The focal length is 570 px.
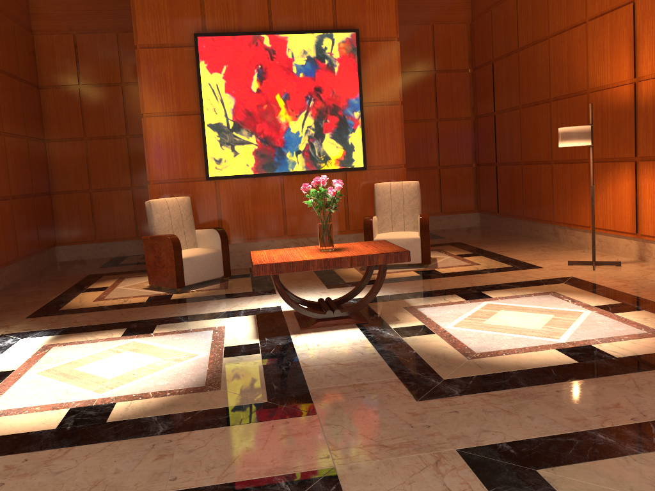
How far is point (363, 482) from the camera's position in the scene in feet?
7.00

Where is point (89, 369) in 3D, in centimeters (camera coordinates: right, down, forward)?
(-152, 94, 363)

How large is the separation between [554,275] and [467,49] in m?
5.29

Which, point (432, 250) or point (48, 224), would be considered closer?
point (432, 250)

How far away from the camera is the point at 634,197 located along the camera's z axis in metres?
5.92

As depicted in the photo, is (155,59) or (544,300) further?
(155,59)

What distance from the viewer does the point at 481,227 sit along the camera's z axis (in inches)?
384

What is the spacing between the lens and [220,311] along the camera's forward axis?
4.96m

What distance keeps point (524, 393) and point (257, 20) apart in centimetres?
552

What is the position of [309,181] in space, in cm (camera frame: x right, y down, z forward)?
(-23, -52, 713)

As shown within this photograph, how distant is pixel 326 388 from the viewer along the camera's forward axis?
3067 millimetres

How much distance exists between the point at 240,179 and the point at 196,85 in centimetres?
124

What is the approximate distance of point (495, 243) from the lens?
784 centimetres

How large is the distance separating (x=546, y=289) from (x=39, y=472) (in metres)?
4.09

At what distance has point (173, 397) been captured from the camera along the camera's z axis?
308 centimetres

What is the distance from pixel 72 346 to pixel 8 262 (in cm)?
350

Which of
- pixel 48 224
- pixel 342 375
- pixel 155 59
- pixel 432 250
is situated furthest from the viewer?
pixel 48 224

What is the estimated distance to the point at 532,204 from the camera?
7990mm

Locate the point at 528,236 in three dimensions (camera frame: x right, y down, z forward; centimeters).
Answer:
(292, 20, 825)

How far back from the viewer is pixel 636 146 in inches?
231

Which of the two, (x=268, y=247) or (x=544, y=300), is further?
(x=268, y=247)

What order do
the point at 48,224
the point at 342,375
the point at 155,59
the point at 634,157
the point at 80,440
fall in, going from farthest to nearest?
1. the point at 48,224
2. the point at 155,59
3. the point at 634,157
4. the point at 342,375
5. the point at 80,440

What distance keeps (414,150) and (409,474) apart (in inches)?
307
